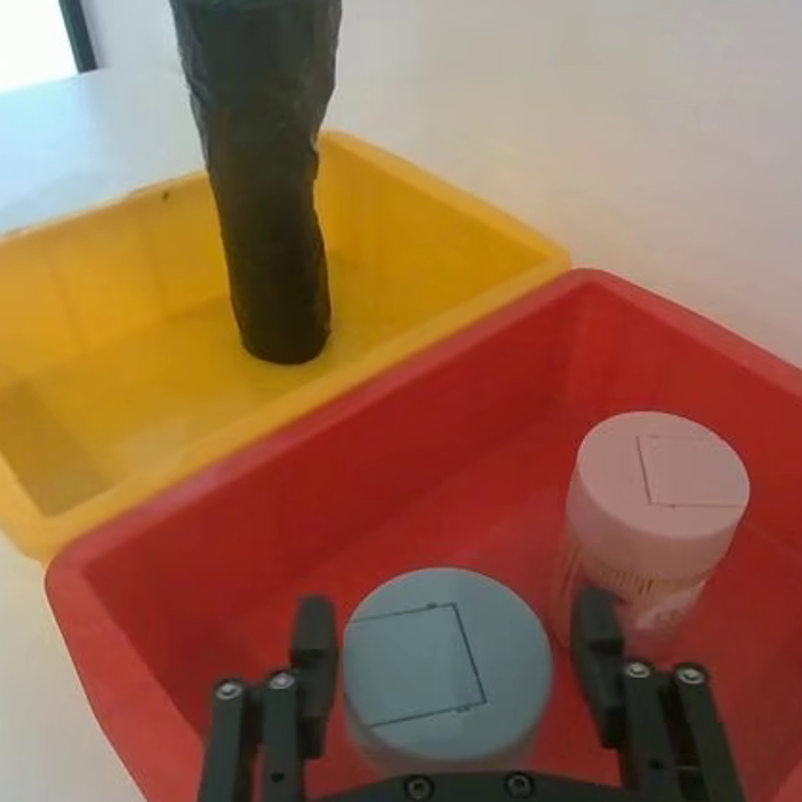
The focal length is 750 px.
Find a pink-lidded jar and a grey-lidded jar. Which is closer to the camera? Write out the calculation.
Pink-lidded jar: at (655, 510), depth ≈ 20.6 cm
Grey-lidded jar: at (442, 667), depth ≈ 17.0 cm
Compare the depths: 17.0 < 20.6
Answer: grey-lidded jar
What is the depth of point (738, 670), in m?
0.26
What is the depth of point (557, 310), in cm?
30.4
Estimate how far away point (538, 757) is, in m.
0.24
